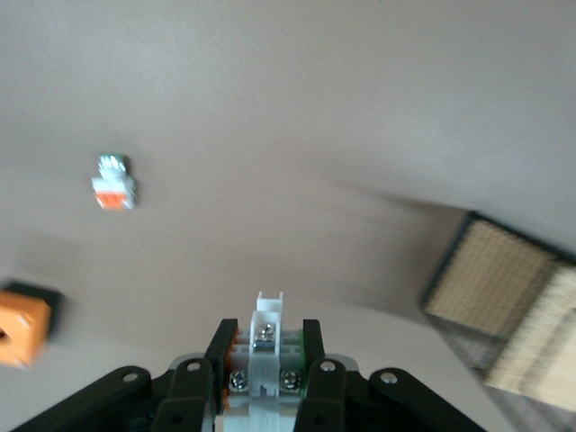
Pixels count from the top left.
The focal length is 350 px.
Q: Say the depth of the point at (274, 91). (Unit: inches) Return JSON.
A: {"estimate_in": 16.5}
Q: Say the depth of the point at (310, 67). (Unit: inches) Return JSON.
A: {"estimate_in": 16.3}
Q: Say the depth of the point at (55, 152). (Unit: inches) Return JSON.
A: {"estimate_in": 16.8}
Q: Say the depth of the point at (361, 302). (Unit: inches) Return JSON.
A: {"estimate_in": 20.3}
Q: Say the depth of the point at (175, 286). (Unit: inches) Return JSON.
A: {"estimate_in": 19.3}
Q: Say the depth of the point at (72, 103). (Unit: inches) Return JSON.
A: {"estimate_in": 16.1}
Q: Say the depth of the point at (397, 359). (Unit: inches) Return JSON.
A: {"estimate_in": 21.6}
Q: What distance is there between the point at (397, 359) and the point at (310, 67)? (Unit: inches) Return JSON.
A: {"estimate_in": 17.7}
